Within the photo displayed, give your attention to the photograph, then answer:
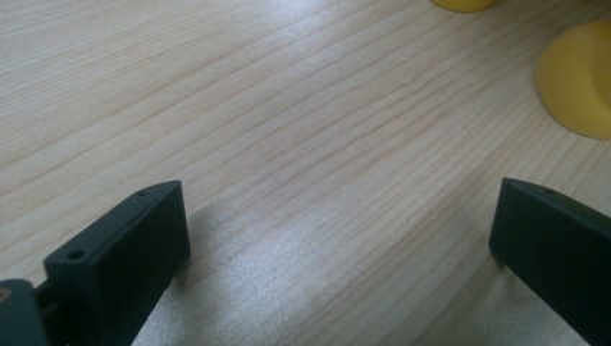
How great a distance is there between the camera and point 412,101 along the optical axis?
0.12 m

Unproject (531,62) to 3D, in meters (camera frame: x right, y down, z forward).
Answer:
(0.094, -0.046, 0.129)

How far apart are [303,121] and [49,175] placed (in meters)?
0.09

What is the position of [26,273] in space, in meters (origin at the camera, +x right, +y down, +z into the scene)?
(-0.086, 0.031, 0.095)

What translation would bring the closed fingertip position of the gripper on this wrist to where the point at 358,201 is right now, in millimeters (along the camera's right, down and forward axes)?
(8, 2, -9)

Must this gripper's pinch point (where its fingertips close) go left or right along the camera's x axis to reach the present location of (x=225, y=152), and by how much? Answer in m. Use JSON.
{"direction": "left", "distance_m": 0.039}

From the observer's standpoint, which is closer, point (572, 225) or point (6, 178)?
point (572, 225)

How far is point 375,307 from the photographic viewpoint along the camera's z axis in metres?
0.09

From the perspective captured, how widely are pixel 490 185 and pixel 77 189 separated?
0.14 metres

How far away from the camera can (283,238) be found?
0.10 meters

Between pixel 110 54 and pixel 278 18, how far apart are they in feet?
0.25

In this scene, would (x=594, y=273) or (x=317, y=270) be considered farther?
(x=317, y=270)

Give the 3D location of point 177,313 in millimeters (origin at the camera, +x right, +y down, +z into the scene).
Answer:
(-37, 41, 90)

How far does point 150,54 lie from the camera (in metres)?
0.13

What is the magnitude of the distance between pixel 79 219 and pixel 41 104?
5.6cm

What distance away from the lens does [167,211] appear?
7.6 cm

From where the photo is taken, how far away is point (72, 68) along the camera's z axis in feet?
0.43

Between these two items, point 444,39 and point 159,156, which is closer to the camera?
point 159,156

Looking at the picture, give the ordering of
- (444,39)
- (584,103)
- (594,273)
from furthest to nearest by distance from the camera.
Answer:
(444,39) → (584,103) → (594,273)

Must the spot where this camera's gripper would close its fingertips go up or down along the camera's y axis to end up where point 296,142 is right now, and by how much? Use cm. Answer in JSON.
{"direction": "up", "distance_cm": 1.9}

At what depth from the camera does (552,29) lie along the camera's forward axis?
0.454 feet

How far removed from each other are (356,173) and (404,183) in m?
0.02

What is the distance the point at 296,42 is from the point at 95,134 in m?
0.09

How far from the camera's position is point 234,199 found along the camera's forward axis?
10.5cm

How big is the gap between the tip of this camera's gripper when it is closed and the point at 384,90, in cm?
4.7

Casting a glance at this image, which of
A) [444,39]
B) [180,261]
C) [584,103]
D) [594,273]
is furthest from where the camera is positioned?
[444,39]

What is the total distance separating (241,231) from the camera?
0.329 ft
